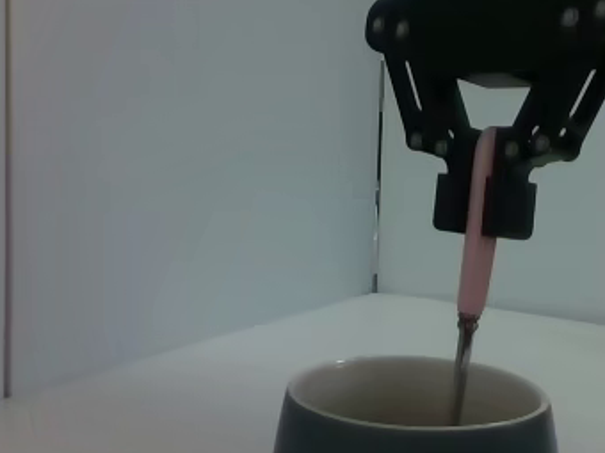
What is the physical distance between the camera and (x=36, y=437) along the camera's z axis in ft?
1.865

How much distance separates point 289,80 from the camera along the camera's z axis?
83.4 cm

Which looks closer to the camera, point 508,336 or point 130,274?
point 130,274

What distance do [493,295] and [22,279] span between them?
1.415ft

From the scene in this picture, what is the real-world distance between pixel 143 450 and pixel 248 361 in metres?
0.178

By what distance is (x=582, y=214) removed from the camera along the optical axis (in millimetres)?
870

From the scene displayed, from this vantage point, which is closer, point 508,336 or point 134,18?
point 134,18

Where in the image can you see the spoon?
(474,256)

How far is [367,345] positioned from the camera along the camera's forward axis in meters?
0.775

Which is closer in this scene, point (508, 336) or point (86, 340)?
point (86, 340)

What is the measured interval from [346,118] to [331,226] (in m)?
0.092

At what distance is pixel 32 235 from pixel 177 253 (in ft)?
0.423

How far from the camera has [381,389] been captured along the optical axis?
1.162ft

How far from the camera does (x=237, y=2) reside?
30.33 inches

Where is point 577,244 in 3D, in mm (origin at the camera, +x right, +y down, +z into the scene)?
(224, 15, 875)

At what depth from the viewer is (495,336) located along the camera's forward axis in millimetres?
814

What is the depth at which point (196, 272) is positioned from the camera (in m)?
0.762

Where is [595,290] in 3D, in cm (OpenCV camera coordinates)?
(23.6, 5.2, 86.9)
